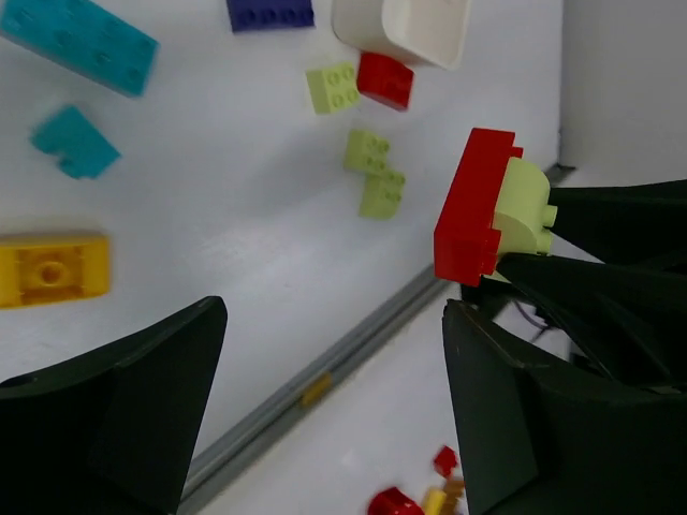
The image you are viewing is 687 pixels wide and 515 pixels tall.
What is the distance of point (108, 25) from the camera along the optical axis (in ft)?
0.673

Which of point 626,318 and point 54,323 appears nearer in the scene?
point 626,318

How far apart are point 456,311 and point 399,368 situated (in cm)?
37.6

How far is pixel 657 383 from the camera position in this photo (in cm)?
17.1

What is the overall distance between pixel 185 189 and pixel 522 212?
0.204m

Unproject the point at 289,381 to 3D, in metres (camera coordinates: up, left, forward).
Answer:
(-0.107, 0.048, 0.376)

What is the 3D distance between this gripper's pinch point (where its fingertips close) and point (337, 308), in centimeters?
25.0

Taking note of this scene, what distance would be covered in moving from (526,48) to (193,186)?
477mm

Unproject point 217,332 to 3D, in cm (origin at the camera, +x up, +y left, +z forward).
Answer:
(-2.4, 4.2, 14.1)

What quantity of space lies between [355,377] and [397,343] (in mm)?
67

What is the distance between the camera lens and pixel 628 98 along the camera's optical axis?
0.630 m

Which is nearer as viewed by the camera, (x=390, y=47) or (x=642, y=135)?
(x=390, y=47)

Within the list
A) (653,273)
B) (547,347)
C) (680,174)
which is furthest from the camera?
(547,347)

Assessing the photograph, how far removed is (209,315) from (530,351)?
9.3cm

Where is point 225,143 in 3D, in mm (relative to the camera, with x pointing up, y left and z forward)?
(80, 79, 283)

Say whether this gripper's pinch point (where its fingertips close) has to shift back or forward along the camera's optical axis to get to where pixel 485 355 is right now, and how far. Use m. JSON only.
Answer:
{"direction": "back", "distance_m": 0.054}

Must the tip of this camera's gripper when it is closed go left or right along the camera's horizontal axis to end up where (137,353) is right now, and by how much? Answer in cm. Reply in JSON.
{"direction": "left", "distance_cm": 4.0}

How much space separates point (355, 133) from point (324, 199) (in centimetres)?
6.1

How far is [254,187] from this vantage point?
0.306m

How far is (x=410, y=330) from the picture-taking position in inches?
18.88

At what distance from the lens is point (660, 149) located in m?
0.634

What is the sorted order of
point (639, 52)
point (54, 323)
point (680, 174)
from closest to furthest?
point (54, 323)
point (639, 52)
point (680, 174)

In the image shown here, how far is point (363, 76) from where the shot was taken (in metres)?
0.347

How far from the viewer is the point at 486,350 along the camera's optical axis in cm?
9.6

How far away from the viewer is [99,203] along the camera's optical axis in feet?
0.782

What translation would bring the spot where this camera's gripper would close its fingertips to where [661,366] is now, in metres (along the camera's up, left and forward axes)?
(-0.025, -0.132, 0.015)

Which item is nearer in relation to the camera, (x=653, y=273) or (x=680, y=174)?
(x=653, y=273)
